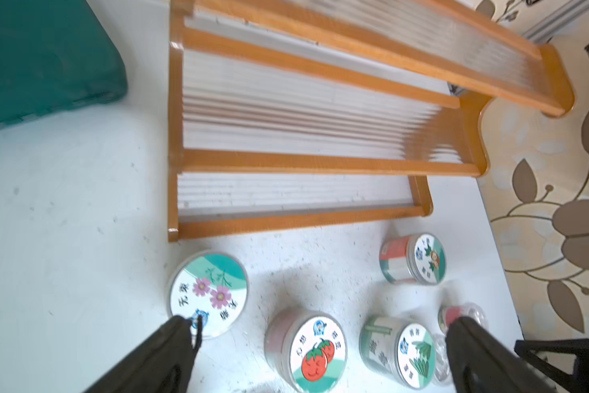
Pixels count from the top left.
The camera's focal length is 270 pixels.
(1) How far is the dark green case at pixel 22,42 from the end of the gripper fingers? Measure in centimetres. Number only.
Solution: 42.3
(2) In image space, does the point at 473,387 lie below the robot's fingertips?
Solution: yes
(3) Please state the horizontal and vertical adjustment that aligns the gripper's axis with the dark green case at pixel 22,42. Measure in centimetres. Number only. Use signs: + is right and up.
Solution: -32.5, 7.9
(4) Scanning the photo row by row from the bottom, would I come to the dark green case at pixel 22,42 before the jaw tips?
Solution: no
